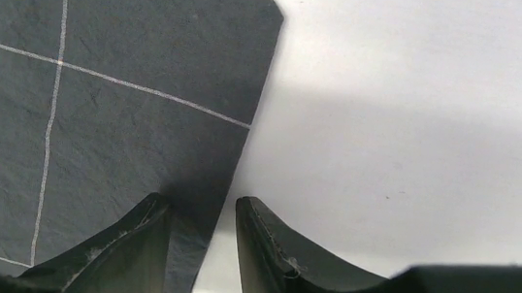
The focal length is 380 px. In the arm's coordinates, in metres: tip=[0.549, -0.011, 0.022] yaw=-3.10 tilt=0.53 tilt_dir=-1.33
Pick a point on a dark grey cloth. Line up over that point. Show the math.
Dark grey cloth: at (167, 58)
Going straight down, the gripper lands at: (203, 197)
Gap right in the picture: about -0.013 m
Gap up in the picture: about 0.055 m
Picture right, in the arm's axes = (cos(yaw), sin(yaw)) = (cos(-3.10), sin(-3.10)) = (-0.999, -0.042)
Picture up, in the arm's axes = (-sin(yaw), cos(yaw)) = (0.042, -0.999)
Move = gap right * picture right + gap up * picture up = -0.013 * (-0.999, -0.042) + 0.055 * (0.042, -0.999) = (0.015, -0.054) m
Goal = tip + move = (0.549, -0.011) + (0.015, -0.054) = (0.564, -0.065) m
Distance to move = sqrt(0.015^2 + (-0.054)^2) = 0.056 m
Lined up before the move (within 0.02 m)? 0.056 >= 0.02, so no
